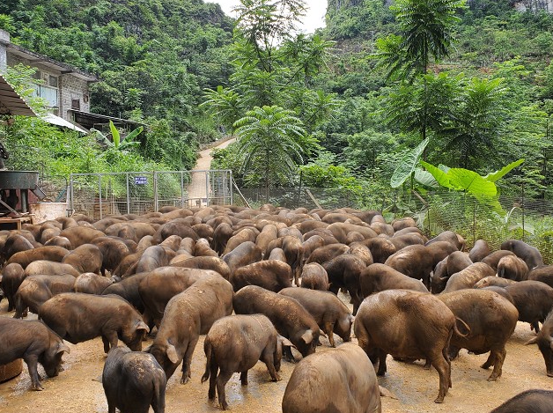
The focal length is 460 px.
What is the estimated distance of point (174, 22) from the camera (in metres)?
56.3

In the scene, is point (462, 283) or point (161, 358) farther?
point (462, 283)

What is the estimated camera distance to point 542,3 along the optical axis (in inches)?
2222

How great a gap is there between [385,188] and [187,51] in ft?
137

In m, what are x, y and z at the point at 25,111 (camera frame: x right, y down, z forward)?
(-7.32, -2.80, 13.66)

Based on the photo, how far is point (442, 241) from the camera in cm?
896

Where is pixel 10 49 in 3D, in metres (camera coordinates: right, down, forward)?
(-15.15, -8.95, 26.50)

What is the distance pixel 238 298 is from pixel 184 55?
50.0 metres

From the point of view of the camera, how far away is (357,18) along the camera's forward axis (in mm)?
64456

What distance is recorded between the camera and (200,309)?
5.58 m

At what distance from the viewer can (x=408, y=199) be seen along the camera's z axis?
15.5 m

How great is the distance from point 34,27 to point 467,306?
3908 cm

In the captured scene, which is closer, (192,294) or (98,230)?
(192,294)

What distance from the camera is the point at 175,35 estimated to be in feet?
180

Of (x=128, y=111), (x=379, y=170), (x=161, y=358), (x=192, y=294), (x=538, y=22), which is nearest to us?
(x=161, y=358)

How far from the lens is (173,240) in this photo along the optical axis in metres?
9.71

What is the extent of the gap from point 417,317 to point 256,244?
5400mm

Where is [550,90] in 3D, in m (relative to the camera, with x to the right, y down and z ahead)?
(19.06, -8.07, 30.61)

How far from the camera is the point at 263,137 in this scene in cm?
1966

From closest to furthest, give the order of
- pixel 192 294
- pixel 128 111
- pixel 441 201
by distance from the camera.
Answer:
pixel 192 294 → pixel 441 201 → pixel 128 111

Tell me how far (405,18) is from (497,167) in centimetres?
608

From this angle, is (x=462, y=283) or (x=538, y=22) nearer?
(x=462, y=283)

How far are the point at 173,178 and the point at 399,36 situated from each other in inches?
510
